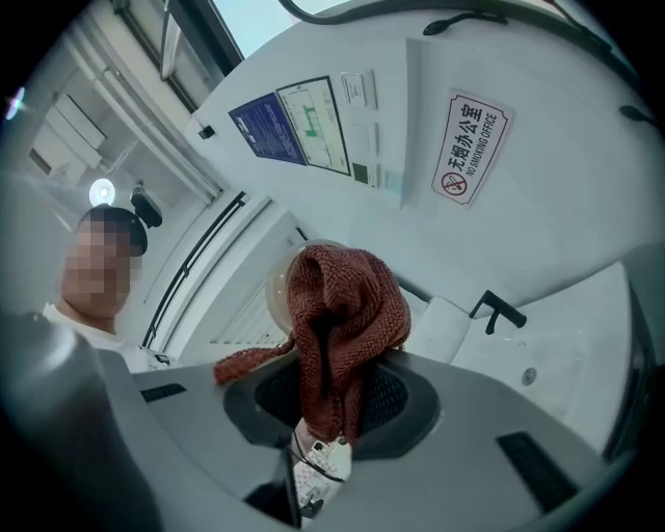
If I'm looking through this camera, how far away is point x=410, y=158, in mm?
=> 318 mm
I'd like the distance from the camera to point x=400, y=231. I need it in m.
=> 0.614 m
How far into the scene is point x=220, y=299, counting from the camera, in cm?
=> 137.2 cm
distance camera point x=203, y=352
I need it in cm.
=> 149.8 cm
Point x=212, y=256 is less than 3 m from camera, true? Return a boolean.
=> True
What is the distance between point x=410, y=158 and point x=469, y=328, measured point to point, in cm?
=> 83.7 cm
